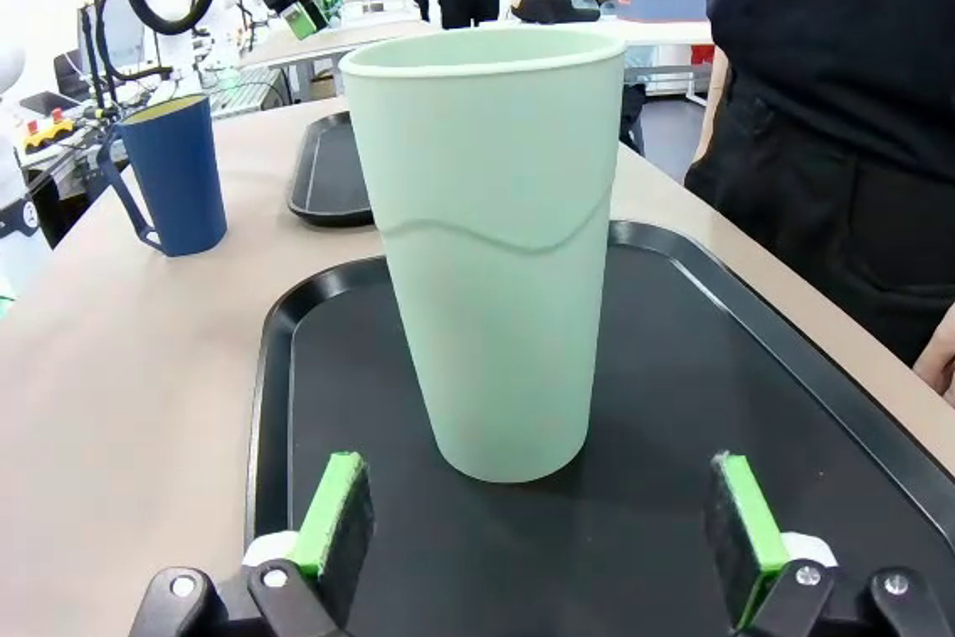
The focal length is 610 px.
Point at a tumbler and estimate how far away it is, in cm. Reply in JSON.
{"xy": [496, 247], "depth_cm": 18.0}
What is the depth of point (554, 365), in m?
0.210
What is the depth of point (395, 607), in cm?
18.9
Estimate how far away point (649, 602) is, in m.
0.187
